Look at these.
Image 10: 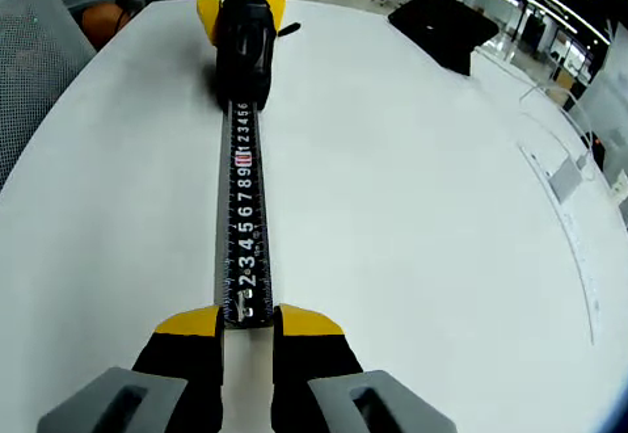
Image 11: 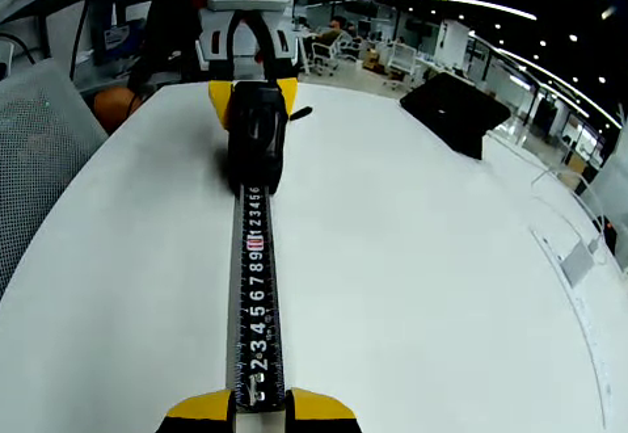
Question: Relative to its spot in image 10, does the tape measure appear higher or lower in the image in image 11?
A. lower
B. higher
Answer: A

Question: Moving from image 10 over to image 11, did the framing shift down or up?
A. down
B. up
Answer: B

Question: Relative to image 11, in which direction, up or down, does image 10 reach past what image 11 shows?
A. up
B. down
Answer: B

